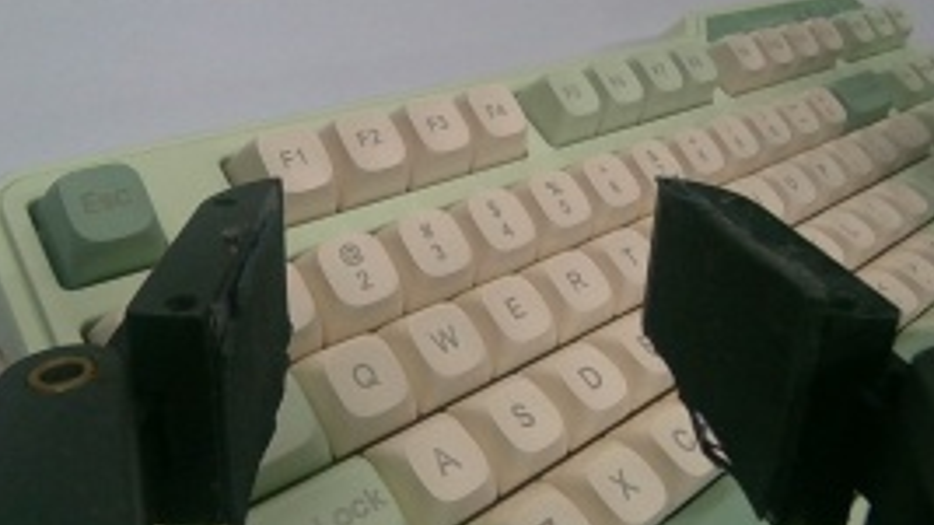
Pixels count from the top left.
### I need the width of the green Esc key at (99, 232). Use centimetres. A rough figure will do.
About 2 centimetres, judging by the image.

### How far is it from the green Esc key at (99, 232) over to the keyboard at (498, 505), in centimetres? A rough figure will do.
8 centimetres or so.

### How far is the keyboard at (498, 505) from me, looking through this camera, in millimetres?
It's about 128 millimetres away.

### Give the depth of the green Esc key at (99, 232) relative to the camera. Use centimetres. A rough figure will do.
The depth is 13 centimetres.

